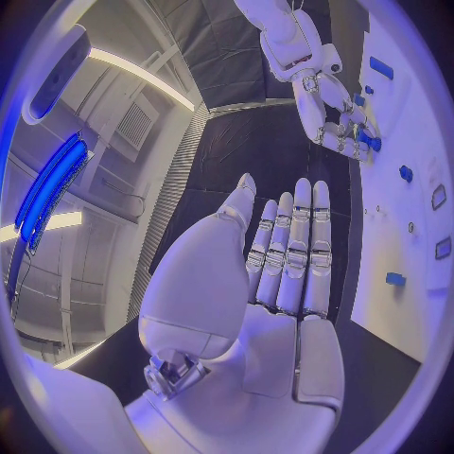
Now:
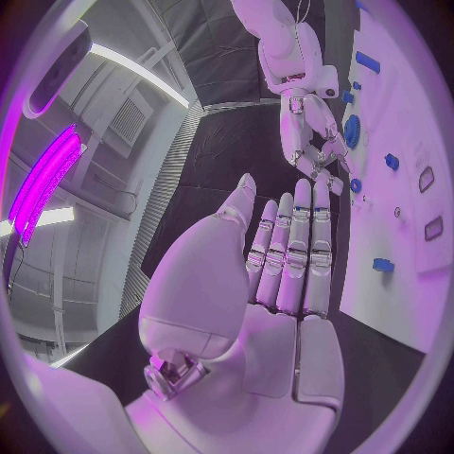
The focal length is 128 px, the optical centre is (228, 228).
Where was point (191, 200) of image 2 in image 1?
[198, 204]
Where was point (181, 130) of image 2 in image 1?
[187, 134]
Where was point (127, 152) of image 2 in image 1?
[134, 156]
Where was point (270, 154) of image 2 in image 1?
[278, 156]
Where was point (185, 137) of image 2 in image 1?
[192, 140]
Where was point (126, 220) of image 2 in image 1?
[133, 223]
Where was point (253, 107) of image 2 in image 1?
[258, 108]
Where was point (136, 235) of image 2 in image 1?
[144, 238]
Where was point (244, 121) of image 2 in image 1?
[250, 123]
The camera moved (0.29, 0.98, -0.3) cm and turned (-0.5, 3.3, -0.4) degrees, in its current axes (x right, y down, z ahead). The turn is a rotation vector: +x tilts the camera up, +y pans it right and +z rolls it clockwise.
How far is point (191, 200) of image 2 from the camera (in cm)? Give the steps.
Same point in image 1: (198, 204)
Lens distortion: too large to triangulate
Estimated depth ≈ 102.2 cm
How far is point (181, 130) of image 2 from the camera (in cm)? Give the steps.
Same point in image 1: (187, 134)
Lens distortion: too large to triangulate
Estimated depth ≈ 145.4 cm
